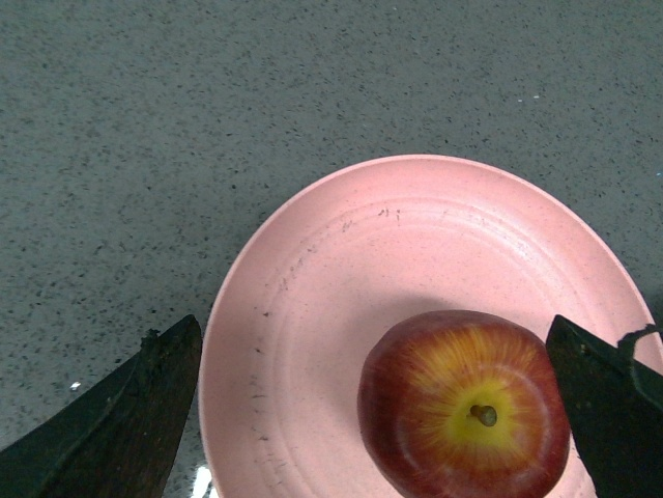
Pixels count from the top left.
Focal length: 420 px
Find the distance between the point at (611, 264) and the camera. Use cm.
I'd estimate 21.5 cm.
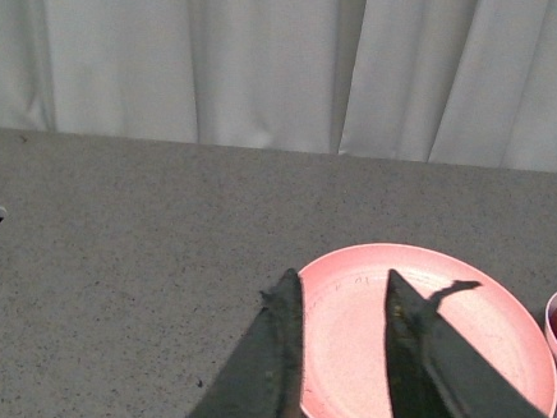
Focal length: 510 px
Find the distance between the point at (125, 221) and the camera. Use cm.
I'd estimate 58.1 cm.
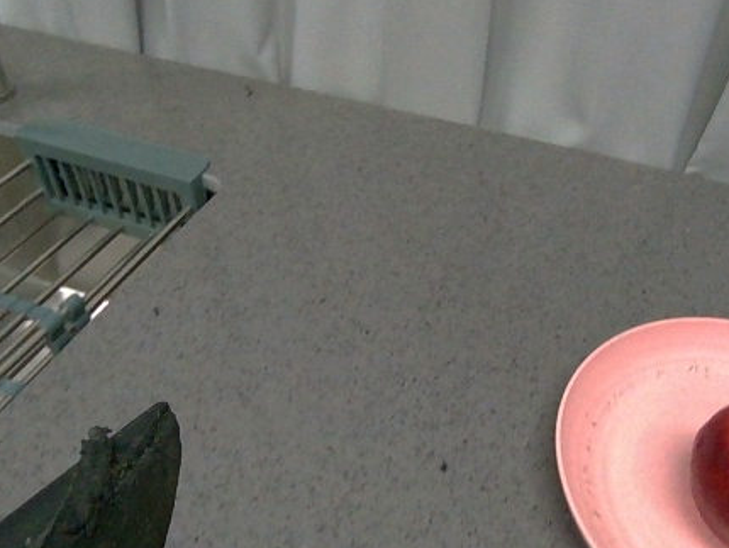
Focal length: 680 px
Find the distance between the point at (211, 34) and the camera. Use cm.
I'd estimate 74.8 cm.
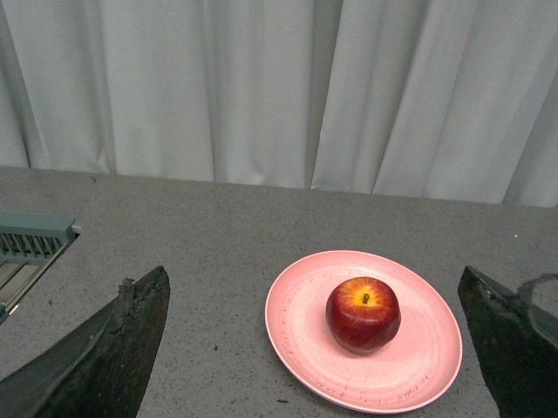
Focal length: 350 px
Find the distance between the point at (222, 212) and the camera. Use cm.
I'd estimate 63.6 cm.
